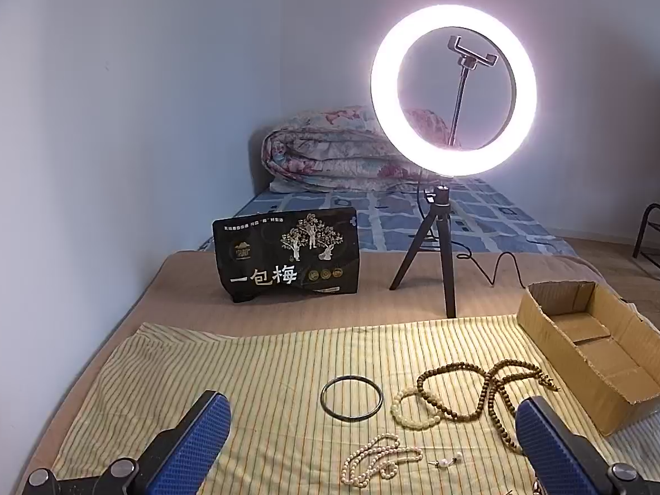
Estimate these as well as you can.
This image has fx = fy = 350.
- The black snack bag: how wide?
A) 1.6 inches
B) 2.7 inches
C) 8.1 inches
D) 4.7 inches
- D) 4.7 inches
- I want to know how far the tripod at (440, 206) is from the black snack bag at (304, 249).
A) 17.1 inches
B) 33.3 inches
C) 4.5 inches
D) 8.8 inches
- D) 8.8 inches
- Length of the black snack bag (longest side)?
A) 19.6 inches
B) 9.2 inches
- B) 9.2 inches
